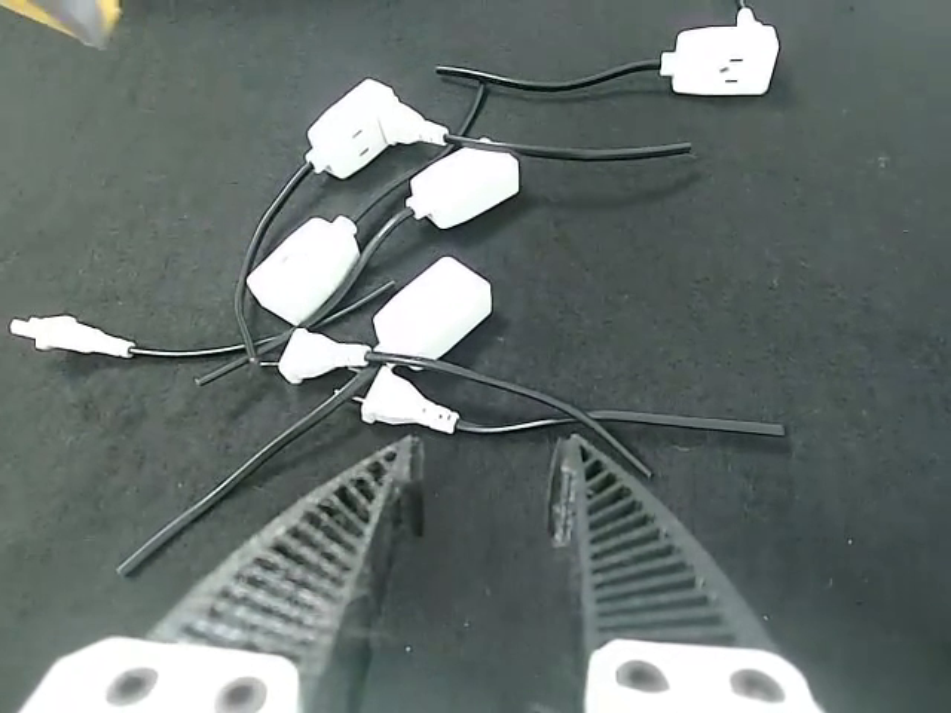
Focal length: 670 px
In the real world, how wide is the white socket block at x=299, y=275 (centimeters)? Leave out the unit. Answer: 3.3
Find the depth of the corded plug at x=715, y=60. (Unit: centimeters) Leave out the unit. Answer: 34.9
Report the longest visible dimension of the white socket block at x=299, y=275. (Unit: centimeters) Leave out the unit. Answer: 5.8
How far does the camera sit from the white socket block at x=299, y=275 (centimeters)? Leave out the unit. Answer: 31.0
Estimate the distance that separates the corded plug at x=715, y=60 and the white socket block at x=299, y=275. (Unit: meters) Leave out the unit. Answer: 0.238
